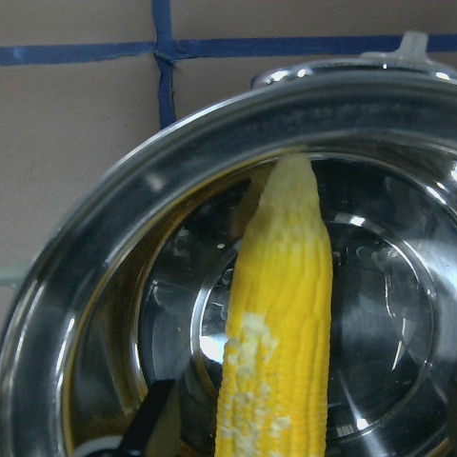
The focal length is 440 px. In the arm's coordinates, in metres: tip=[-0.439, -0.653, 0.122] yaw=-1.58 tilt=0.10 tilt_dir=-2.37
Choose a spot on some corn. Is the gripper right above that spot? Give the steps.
Corn: at (273, 392)
Spot straight below the gripper: (298, 351)
Offset right in the image ≈ -0.011 m
Offset up in the image ≈ -0.019 m
Image right, in the arm's axes = (cos(yaw), sin(yaw)) = (cos(-1.58), sin(-1.58)) = (-0.009, -1.000)
Image up, in the arm's axes = (-sin(yaw), cos(yaw)) = (1.000, -0.009)
Move = offset right · image right + offset up · image up = -0.011 · (-0.009, -1.000) + (-0.019) · (1.000, -0.009) = (-0.019, 0.011) m
New position = tip + move = (-0.439, -0.653) + (-0.019, 0.011) = (-0.458, -0.642) m
Distance to move = √((-0.019)² + 0.011²) = 0.022 m
Lined up (within 0.02 m)? 0.022 ≥ 0.02, so no
